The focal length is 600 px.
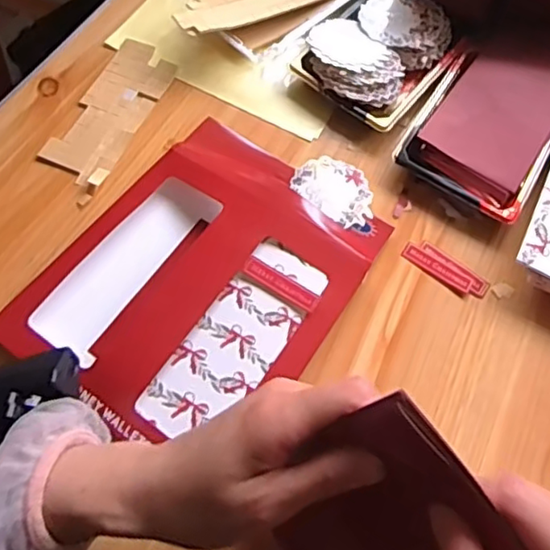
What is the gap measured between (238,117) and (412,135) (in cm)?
15.7

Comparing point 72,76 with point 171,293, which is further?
point 72,76

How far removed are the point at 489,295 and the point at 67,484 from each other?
310 millimetres

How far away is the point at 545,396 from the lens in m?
0.44

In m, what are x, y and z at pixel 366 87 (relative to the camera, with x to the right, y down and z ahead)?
(0.081, -0.167, 0.506)

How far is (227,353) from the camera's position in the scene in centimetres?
44.2

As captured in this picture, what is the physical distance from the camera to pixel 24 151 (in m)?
0.52

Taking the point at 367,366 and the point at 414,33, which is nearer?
the point at 367,366

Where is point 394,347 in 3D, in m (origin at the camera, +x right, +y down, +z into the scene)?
(0.090, 0.049, 0.458)

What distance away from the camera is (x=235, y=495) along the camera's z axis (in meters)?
0.31

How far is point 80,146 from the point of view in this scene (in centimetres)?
52.1

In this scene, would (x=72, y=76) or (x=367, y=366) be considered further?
(x=72, y=76)

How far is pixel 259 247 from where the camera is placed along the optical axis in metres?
0.46

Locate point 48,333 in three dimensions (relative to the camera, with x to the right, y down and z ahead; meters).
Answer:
(-0.154, 0.034, 0.455)

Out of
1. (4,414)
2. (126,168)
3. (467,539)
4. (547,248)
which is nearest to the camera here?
(467,539)

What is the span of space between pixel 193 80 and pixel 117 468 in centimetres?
34.4

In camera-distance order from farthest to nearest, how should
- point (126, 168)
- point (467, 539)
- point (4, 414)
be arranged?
1. point (126, 168)
2. point (4, 414)
3. point (467, 539)

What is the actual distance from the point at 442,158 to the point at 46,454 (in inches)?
14.16

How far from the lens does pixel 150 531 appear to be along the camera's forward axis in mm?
331

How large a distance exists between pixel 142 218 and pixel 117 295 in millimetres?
60

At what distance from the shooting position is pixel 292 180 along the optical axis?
0.50m

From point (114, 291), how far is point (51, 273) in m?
0.05

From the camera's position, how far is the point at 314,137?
20.68 inches
